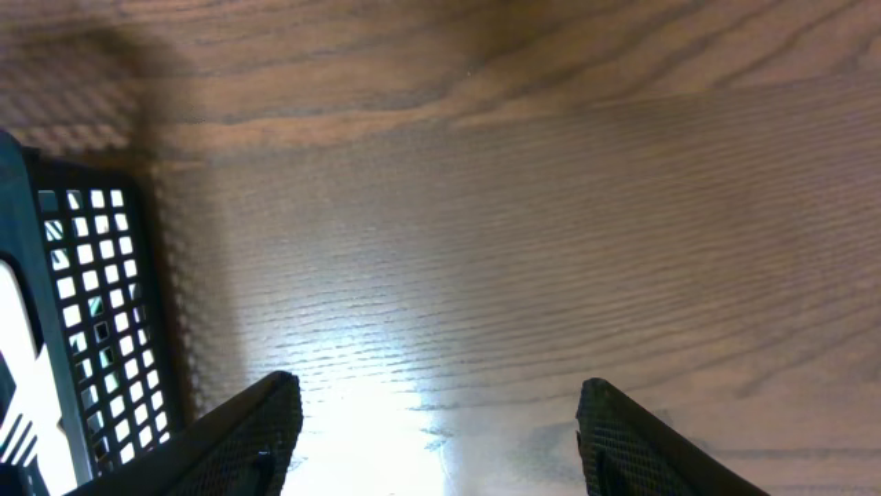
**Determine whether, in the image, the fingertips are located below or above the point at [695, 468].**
above

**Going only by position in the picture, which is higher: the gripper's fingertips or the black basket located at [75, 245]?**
the black basket located at [75, 245]

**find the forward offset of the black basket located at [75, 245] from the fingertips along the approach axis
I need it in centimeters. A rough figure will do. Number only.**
10

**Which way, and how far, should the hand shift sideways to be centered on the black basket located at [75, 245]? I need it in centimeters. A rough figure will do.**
left: 16

